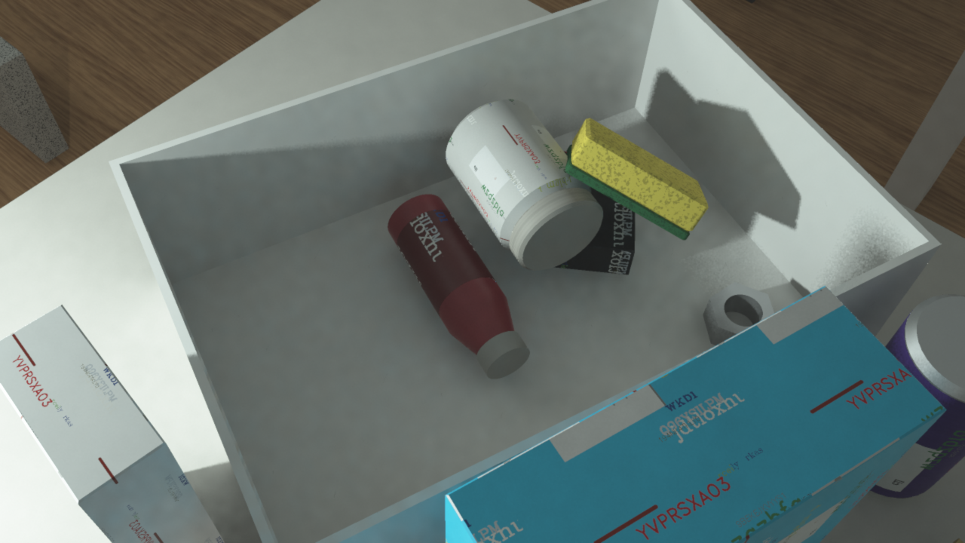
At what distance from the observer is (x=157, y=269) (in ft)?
1.53

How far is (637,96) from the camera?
0.70 meters

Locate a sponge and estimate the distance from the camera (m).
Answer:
[635,179], 0.542 m

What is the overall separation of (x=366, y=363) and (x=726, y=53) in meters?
0.30

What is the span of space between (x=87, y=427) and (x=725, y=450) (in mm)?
237

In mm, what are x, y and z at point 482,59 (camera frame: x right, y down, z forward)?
(0, -138, 588)

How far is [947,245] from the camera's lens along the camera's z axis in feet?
2.11

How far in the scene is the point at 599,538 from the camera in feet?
0.92

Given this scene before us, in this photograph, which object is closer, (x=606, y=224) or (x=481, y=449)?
(x=481, y=449)

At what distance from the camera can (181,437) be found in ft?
1.78

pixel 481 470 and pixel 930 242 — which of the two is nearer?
pixel 481 470

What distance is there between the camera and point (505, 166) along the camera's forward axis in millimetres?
553

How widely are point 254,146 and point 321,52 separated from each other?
22.3 cm

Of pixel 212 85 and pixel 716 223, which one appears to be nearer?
pixel 716 223

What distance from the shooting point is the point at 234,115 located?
700mm

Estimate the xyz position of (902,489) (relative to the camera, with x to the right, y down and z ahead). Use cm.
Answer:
(23.9, 12.4, 51.7)

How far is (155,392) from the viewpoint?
22.00 inches

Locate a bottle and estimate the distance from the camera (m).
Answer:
[457,283], 0.559 m

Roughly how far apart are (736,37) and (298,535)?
1.93 meters
